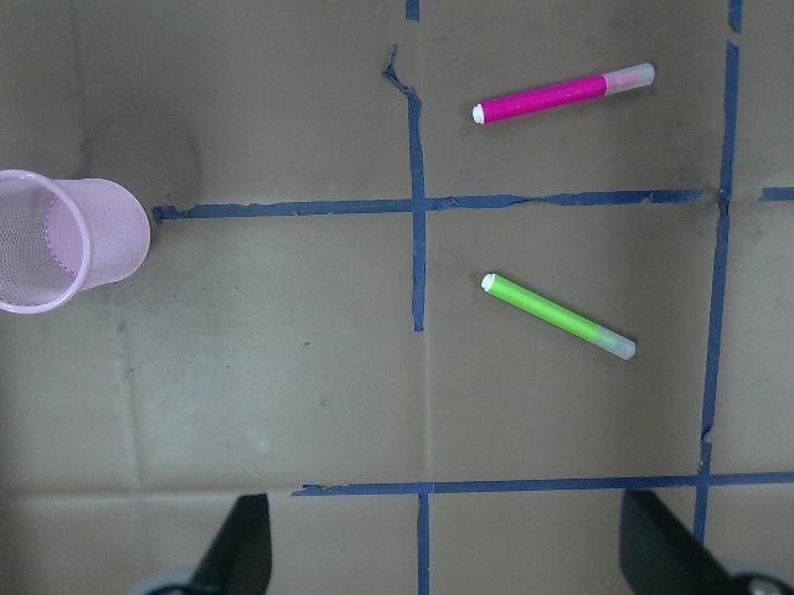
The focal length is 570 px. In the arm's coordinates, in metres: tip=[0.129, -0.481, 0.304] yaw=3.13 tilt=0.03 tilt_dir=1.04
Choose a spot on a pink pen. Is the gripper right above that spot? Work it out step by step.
Pink pen: at (599, 86)
Where the gripper would land: (421, 323)
Error right in the image ≈ 0.131 m
Error up in the image ≈ 0.179 m
Image right, in the arm's axes = (cos(yaw), sin(yaw)) = (cos(3.13), sin(3.13)) = (-1.000, 0.012)
Image up, in the arm's axes = (-sin(yaw), cos(yaw)) = (-0.012, -1.000)
Move = error right * image right + error up * image up = 0.131 * (-1.000, 0.012) + 0.179 * (-0.012, -1.000) = (-0.133, -0.177) m
Goal = tip + move = (0.129, -0.481) + (-0.133, -0.177) = (-0.004, -0.658) m
Distance to move = sqrt((-0.133)^2 + (-0.177)^2) = 0.221 m
Lined up (within 0.02 m)? 0.221 >= 0.02, so no
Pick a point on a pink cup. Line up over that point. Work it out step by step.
Pink cup: at (92, 241)
Where the gripper would land: (421, 323)
Error right in the image ≈ -0.209 m
Error up in the image ≈ 0.072 m
Image right, in the arm's axes = (cos(yaw), sin(yaw)) = (cos(3.13), sin(3.13)) = (-1.000, 0.012)
Image up, in the arm's axes = (-sin(yaw), cos(yaw)) = (-0.012, -1.000)
Move = error right * image right + error up * image up = -0.209 * (-1.000, 0.012) + 0.072 * (-0.012, -1.000) = (0.208, -0.075) m
Goal = tip + move = (0.129, -0.481) + (0.208, -0.075) = (0.337, -0.556) m
Distance to move = sqrt(0.208^2 + (-0.075)^2) = 0.221 m
Already lined up (within 0.02 m)? 0.221 >= 0.02, so no
